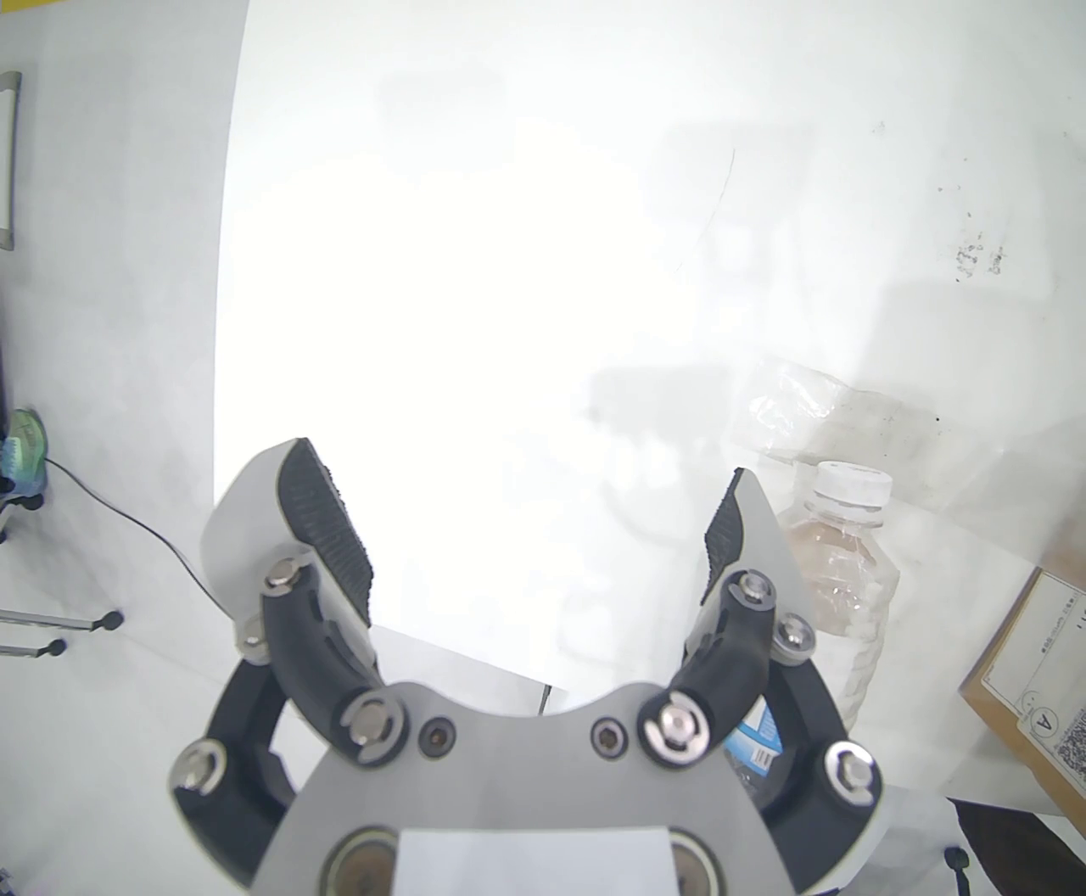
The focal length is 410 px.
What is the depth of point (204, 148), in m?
0.88
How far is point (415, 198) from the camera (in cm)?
21.6
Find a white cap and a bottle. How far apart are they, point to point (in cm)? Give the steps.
White cap: pixel (850, 484), depth ≈ 16.5 cm
Bottle: pixel (850, 577), depth ≈ 16.8 cm
Difference across the image ≈ 4.1 cm
Depth difference = 16.8 - 16.5 = 0.3 cm
Distance = √(difference across the image² + depth difference²) = √(4.1² + 0.3²) = 4.1 cm
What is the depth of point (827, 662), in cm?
16.4
